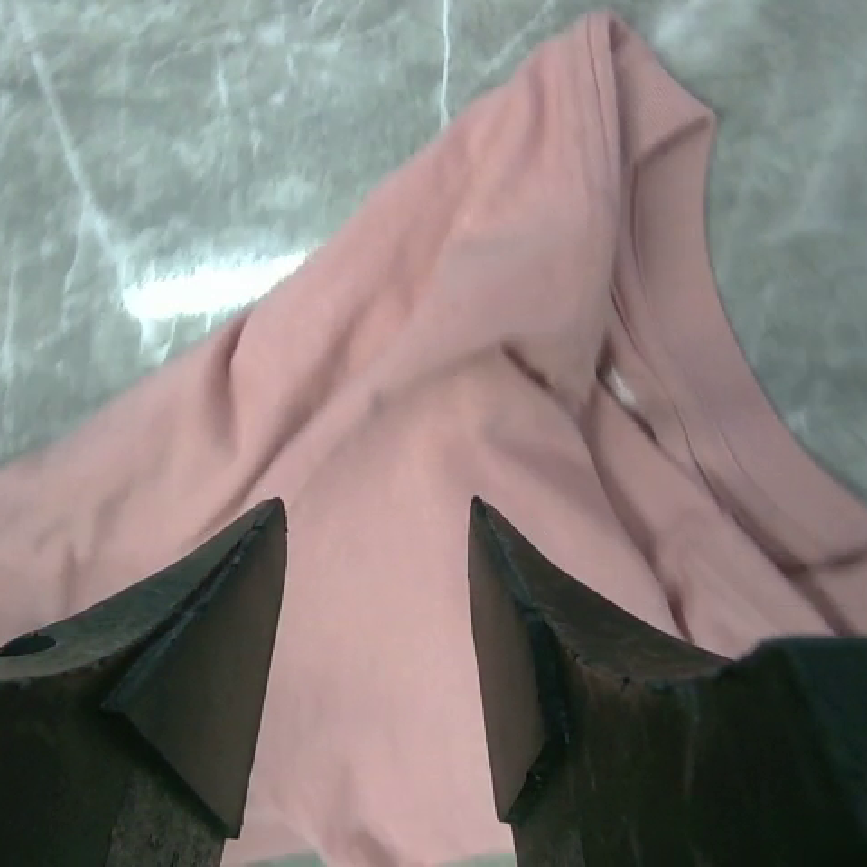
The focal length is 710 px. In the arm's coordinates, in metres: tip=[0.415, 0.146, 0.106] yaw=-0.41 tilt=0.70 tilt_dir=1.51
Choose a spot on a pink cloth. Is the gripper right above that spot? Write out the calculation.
Pink cloth: at (506, 335)
Spot straight below the gripper: (460, 431)
Gap right in the picture ~ 0.015 m
Gap up in the picture ~ 0.031 m
Picture right, in the arm's axes = (cos(yaw), sin(yaw)) = (cos(-0.41), sin(-0.41)) = (0.917, -0.399)
Picture up, in the arm's axes = (-sin(yaw), cos(yaw)) = (0.399, 0.917)
Move = gap right * picture right + gap up * picture up = 0.015 * (0.917, -0.399) + 0.031 * (0.399, 0.917) = (0.026, 0.022) m
Target = tip + move = (0.415, 0.146) + (0.026, 0.022) = (0.441, 0.168) m
Distance to move = sqrt(0.026**2 + 0.022**2) = 0.034 m
Lined up (within 0.02 m)? 0.034 >= 0.02, so no
